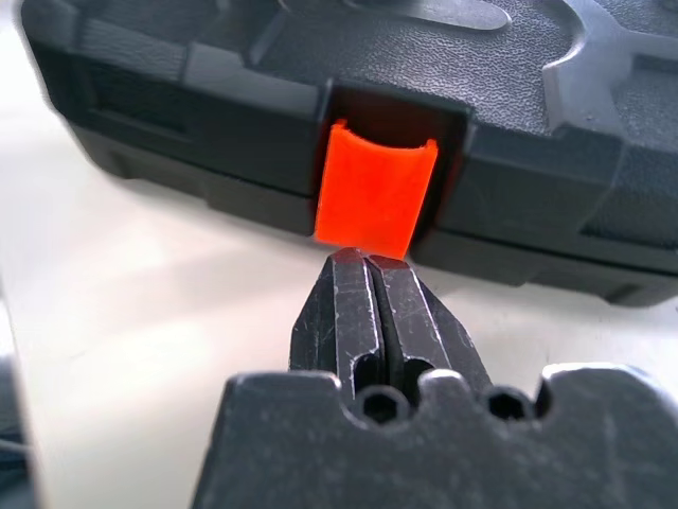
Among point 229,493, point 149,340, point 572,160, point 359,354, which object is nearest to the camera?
point 229,493

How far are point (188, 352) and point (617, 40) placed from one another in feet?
0.537

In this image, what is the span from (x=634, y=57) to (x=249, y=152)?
11.7cm

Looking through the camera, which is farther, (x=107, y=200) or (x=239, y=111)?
(x=107, y=200)

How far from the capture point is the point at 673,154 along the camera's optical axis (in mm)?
104

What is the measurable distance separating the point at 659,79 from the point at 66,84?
0.561 feet

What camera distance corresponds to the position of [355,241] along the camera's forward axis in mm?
123

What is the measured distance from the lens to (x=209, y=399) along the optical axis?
0.126m

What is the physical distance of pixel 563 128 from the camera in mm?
101

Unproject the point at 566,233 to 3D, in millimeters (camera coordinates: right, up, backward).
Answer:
(65, 5, -115)

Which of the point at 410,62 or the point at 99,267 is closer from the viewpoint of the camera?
the point at 410,62

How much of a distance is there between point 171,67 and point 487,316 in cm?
12.5

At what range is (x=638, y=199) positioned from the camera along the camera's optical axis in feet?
0.342

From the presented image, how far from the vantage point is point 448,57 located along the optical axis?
0.378ft

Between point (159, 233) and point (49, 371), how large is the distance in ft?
0.187

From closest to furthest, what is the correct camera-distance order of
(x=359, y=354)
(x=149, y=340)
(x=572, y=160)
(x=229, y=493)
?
(x=229, y=493) → (x=359, y=354) → (x=572, y=160) → (x=149, y=340)

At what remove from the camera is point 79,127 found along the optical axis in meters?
0.132

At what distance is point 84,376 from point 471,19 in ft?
0.524

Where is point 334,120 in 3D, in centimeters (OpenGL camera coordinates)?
(0.0, 3.5, -11.0)

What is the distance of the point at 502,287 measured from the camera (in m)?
0.153

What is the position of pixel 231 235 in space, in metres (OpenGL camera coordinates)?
(-0.038, 0.006, -0.156)

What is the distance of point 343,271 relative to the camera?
81 mm

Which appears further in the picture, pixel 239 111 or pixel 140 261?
pixel 140 261
